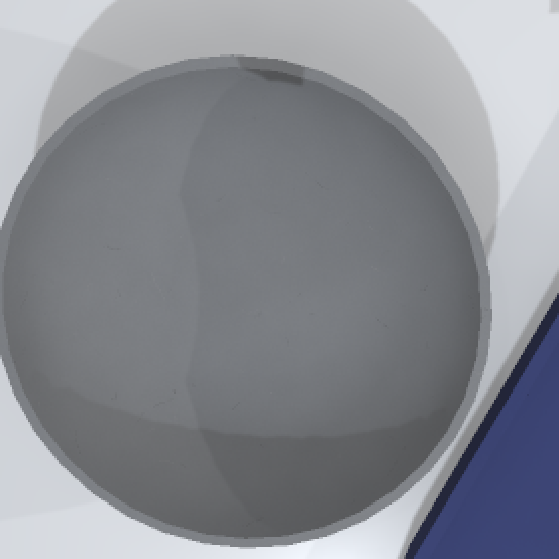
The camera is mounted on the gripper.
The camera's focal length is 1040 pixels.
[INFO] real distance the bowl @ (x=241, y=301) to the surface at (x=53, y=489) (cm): 9.2
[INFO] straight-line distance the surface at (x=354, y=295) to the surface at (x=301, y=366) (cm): 2.8
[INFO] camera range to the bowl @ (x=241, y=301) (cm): 32.5
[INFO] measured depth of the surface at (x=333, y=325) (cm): 32.3
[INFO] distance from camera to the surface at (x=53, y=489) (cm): 34.9
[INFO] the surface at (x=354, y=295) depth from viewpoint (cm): 32.0
